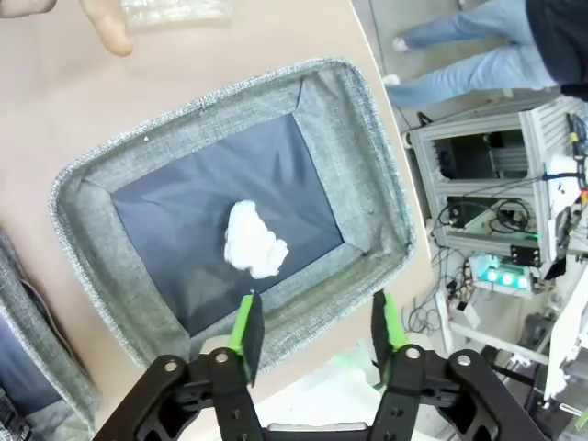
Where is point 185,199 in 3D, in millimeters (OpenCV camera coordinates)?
(-106, -25, 303)

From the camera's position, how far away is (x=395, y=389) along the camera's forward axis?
0.288ft

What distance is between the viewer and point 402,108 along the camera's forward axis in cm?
160.8

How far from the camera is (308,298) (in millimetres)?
349

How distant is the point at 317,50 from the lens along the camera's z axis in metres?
0.358

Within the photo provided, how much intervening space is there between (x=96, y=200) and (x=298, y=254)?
21.4 cm

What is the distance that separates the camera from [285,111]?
338mm

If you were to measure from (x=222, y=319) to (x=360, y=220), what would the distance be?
7.50 inches

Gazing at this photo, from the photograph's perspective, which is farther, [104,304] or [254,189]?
[254,189]

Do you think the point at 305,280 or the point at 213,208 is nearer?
the point at 213,208

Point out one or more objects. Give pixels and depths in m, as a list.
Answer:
- white paper wad (254, 241): 0.304 m

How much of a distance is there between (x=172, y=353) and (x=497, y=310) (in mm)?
2587

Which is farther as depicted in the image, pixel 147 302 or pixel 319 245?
pixel 319 245

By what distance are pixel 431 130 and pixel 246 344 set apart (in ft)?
5.154

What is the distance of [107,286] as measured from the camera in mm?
244

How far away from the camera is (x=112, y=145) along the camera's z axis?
19.9 cm

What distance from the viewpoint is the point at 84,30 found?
0.789ft

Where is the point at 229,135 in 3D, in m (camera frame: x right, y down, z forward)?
(-0.066, -0.089, 0.315)
